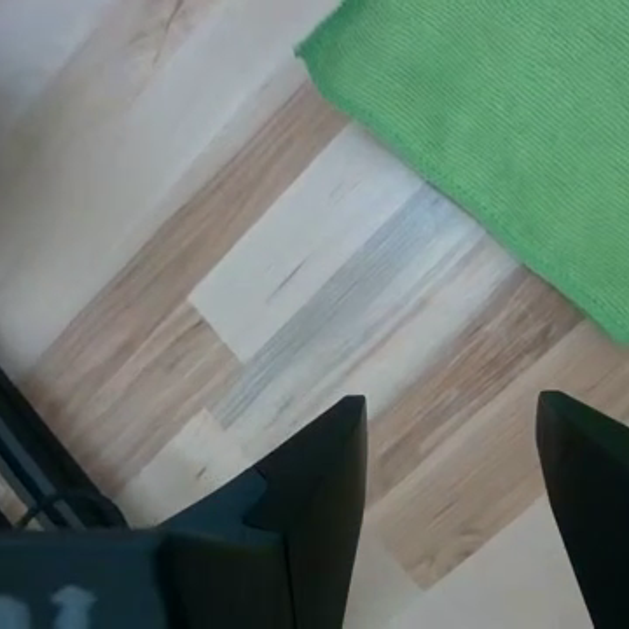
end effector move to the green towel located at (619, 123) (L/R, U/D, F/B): Right by 3 inches, then up by 2 inches, then forward by 6 inches
